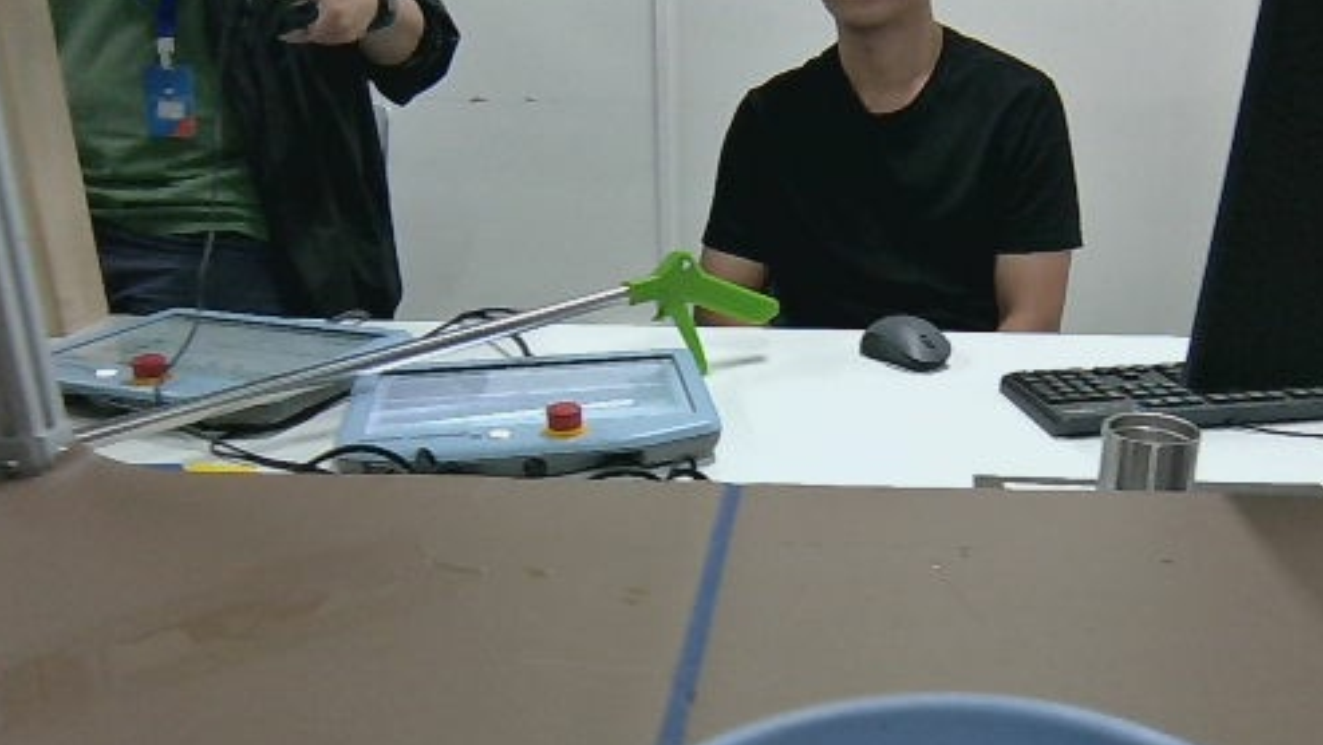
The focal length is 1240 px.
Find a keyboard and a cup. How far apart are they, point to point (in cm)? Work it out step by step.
Keyboard: at (1069, 403), depth: about 109.6 cm
Cup: at (1147, 446), depth: about 72.1 cm
Difference across the image: about 6.0 cm
Depth difference = 109.6 - 72.1 = 37.5 cm
Straight-line distance = sqrt(difference across the image^2 + depth difference^2) = sqrt(6.0^2 + 37.5^2) = 38.0 cm
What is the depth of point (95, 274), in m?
1.350
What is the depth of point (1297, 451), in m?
1.045
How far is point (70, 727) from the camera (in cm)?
46.5
